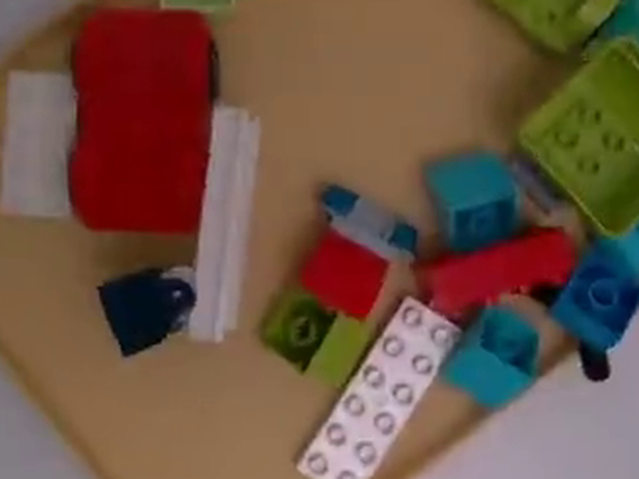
- How far does the camera sit from the spot at pixel (437, 405)?
Options: 60.1 centimeters | 164.2 centimeters | 36.3 centimeters | 99.3 centimeters
- 36.3 centimeters
- Is the spot at pixel (306, 359) less than 60 centimeters out from the lens?
Options: Yes | No
- Yes
- how far is the spot at pixel (98, 294) from the spot at pixel (306, 359) in real life
Options: 5.5 centimeters | 16.8 centimeters | 9.6 centimeters
- 9.6 centimeters
- Please determine how far apart the spot at pixel (174, 111) and the spot at pixel (437, 405) are.
Options: 11.9 centimeters | 18.2 centimeters
- 18.2 centimeters
